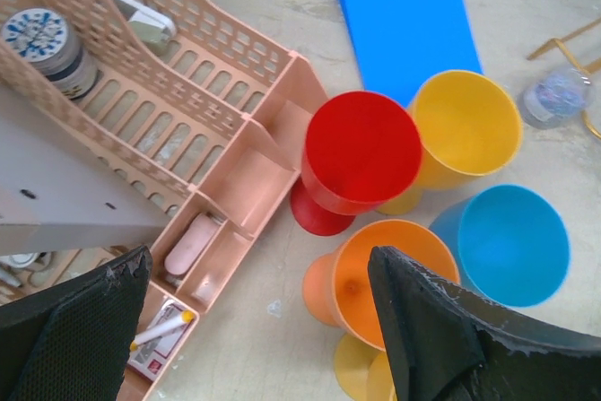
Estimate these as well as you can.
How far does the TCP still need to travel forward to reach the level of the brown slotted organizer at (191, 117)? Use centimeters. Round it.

Roughly 27 cm

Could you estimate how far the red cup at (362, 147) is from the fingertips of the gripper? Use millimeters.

Roughly 191 mm

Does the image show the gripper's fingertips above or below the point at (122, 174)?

Below

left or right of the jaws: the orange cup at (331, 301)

Right

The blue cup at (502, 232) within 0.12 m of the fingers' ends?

No

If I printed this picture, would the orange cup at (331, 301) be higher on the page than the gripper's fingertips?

No

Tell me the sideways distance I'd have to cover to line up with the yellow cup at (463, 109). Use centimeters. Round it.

Right 15 cm

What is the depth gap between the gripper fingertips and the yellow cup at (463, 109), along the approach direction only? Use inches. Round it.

Roughly 7 in

